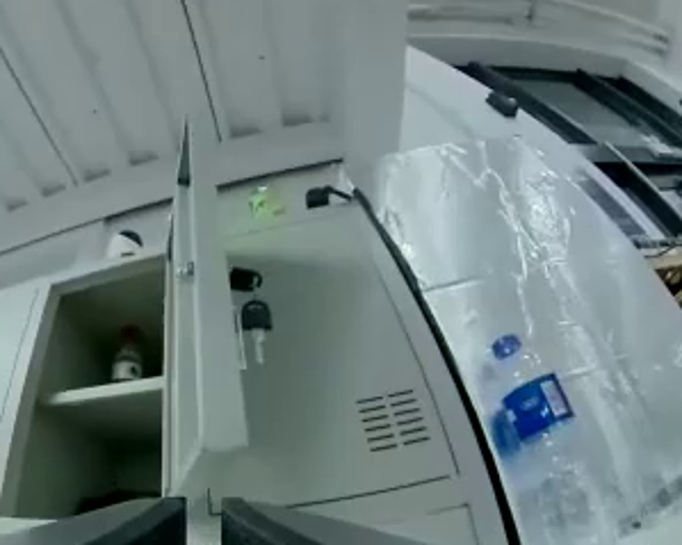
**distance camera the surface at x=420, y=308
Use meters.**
It's roughly 0.486 m from the lens.

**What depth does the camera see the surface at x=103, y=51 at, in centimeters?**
The surface at x=103, y=51 sits about 103.7 cm away.

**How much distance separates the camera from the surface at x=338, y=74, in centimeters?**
It's 136.8 cm away.

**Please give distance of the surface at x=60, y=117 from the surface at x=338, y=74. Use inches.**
The distance is about 45.7 in.

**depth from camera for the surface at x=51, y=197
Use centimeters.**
Maybe 127.8 cm.

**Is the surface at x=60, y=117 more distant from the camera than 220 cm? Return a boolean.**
false

